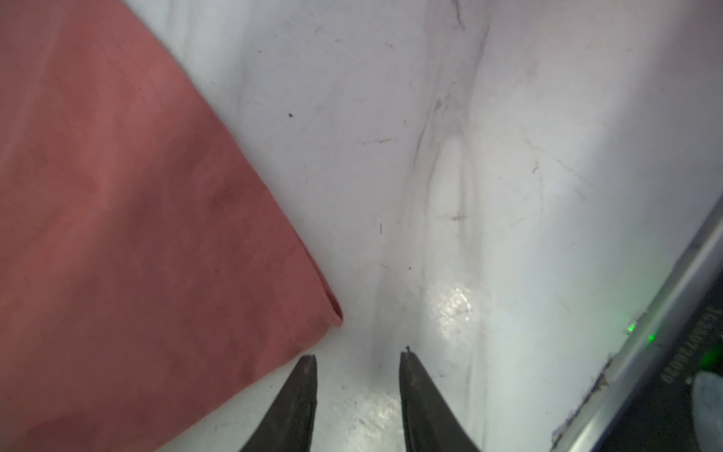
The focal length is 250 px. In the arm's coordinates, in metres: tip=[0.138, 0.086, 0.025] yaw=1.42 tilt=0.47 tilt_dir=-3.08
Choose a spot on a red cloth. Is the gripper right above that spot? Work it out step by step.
Red cloth: pixel (164, 290)
Spot straight below the gripper: (363, 341)
Gap right in the picture ≈ -0.095 m
Gap up in the picture ≈ 0.020 m
Picture right, in the arm's axes = (cos(yaw), sin(yaw)) = (cos(1.42), sin(1.42)) = (0.150, 0.989)
Picture up, in the arm's axes = (-sin(yaw), cos(yaw)) = (-0.989, 0.150)
Move = gap right × picture right + gap up × picture up = -0.095 × (0.150, 0.989) + 0.020 × (-0.989, 0.150) = (-0.034, -0.091) m
New position = tip + move = (0.138, 0.086) + (-0.034, -0.091) = (0.104, -0.005) m
Distance to move = √((-0.034)² + (-0.091)²) = 0.097 m
Lined up (within 0.02 m)? 0.097 ≥ 0.02, so no
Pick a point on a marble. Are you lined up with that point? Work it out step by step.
Marble: pixel (483, 151)
Spot straight below the gripper: (363, 341)
Gap right in the picture ≈ 0.054 m
Gap up in the picture ≈ 0.080 m
Picture right, in the arm's axes = (cos(yaw), sin(yaw)) = (cos(1.42), sin(1.42)) = (0.150, 0.989)
Picture up, in the arm's axes = (-sin(yaw), cos(yaw)) = (-0.989, 0.150)
Move = gap right × picture right + gap up × picture up = 0.054 × (0.150, 0.989) + 0.080 × (-0.989, 0.150) = (-0.071, 0.065) m
New position = tip + move = (0.138, 0.086) + (-0.071, 0.065) = (0.067, 0.151) m
Distance to move = √((-0.071)² + 0.065²) = 0.096 m
Lined up (within 0.02 m)? 0.096 ≥ 0.02, so no
